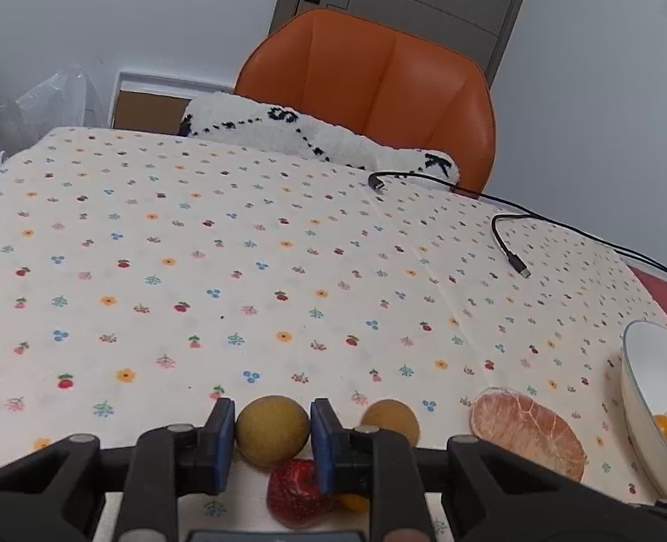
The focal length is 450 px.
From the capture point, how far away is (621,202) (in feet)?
3.411

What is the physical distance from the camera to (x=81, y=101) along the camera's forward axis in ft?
3.824

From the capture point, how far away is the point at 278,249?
284 mm

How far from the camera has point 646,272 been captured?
61.7 cm

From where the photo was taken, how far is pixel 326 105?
2.629 feet

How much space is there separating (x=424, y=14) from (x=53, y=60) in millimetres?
1334

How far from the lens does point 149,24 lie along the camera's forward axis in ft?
4.197

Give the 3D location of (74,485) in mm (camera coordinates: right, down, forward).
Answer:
(-47, 39, 66)

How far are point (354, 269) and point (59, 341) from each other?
0.183m

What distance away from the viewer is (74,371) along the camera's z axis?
0.159 m

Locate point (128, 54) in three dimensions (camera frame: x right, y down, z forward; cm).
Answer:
(-68.0, -76.5, 132.2)

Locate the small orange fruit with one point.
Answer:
[353,502]

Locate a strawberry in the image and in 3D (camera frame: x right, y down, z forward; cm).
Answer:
(295, 493), at (-1.1, 7.2, 13.4)

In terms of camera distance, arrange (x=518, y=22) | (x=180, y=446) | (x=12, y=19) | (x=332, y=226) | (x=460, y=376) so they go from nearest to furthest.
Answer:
(x=180, y=446)
(x=460, y=376)
(x=332, y=226)
(x=12, y=19)
(x=518, y=22)

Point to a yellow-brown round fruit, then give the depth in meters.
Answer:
(272, 431), 0.143 meters

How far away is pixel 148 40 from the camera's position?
4.311ft

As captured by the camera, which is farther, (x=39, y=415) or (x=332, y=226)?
(x=332, y=226)

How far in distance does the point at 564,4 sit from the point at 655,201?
80.1 cm

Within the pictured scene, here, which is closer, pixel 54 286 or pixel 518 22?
pixel 54 286

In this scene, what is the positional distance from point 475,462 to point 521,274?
1.072 ft
